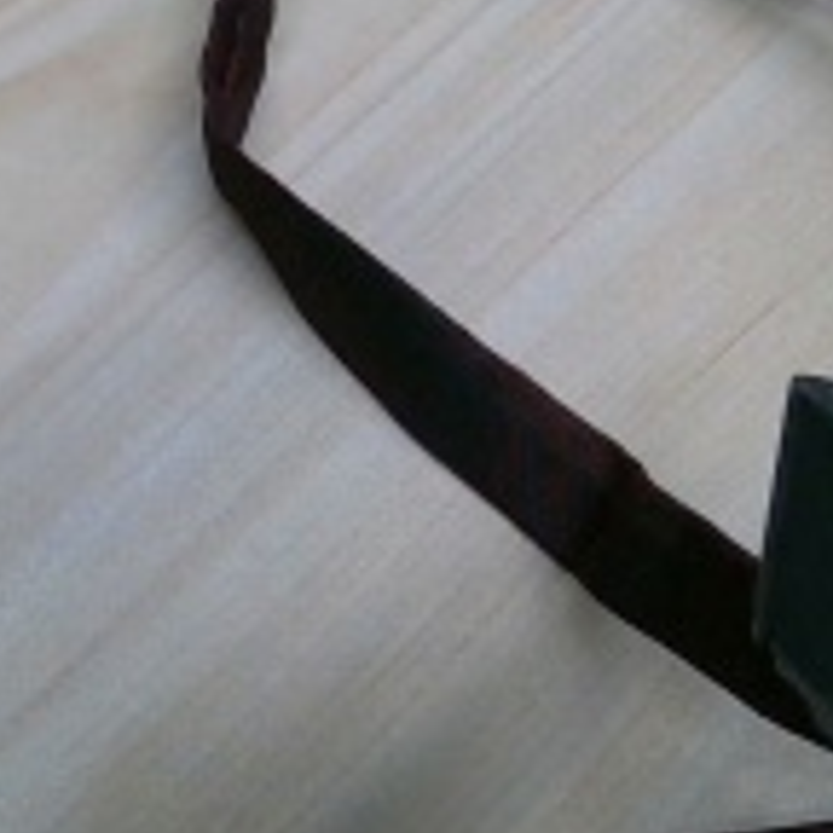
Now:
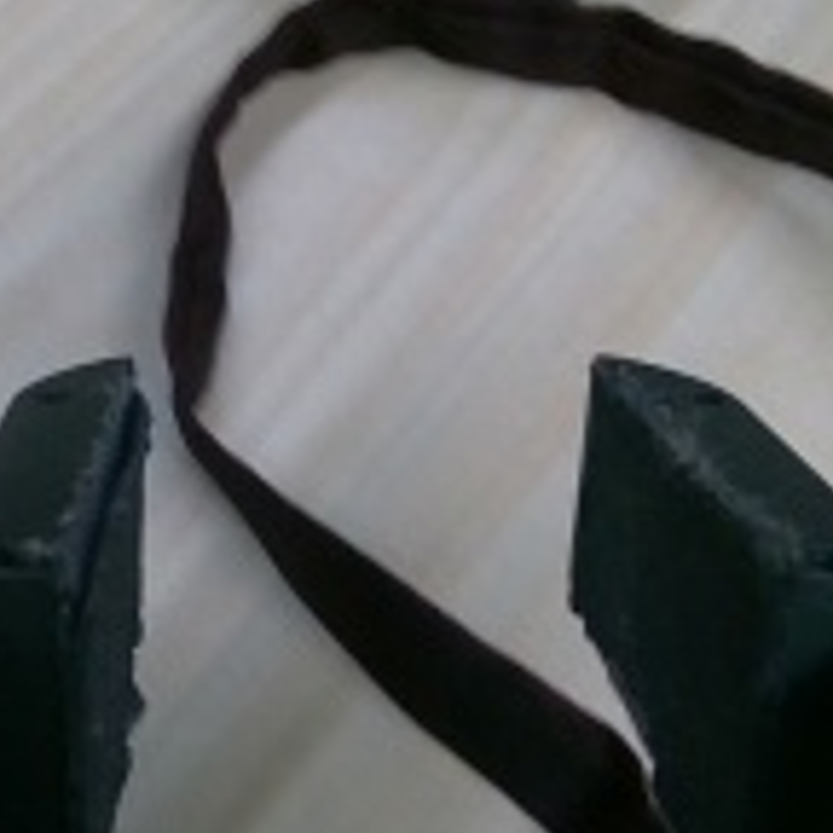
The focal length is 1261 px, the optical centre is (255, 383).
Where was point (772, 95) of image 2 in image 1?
out of view
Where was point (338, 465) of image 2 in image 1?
[367, 211]
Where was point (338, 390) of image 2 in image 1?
[365, 156]
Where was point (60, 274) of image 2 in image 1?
[109, 46]
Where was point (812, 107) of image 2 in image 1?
out of view
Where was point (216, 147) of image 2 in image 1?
out of view
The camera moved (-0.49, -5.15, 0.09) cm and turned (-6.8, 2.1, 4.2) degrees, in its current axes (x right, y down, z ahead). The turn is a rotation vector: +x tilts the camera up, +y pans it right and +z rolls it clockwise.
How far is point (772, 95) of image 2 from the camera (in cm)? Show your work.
Match in image 1: out of view, so can't triangulate
Depth ≈ 17.1 cm
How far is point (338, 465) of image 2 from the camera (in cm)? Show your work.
Match in image 1: (367, 211)
Lens distortion: small
Without the rotation = (367, 211) rotated by (6.8, -2.1, -4.2) degrees = (304, 50)
Shift in y = 50 − 465 = -415 px
Pixels from centre = 50 − 383 = -333 px
Depth = (focal length × move down − pixels from centre × move ahead) ÷ shift = (1261 × (-5.15) − (-333) × 0.09) ÷ (-415) = (-6494.15 − (-29.97)) ÷ (-415) = -6464.18 ÷ (-415) = 15.6 cm
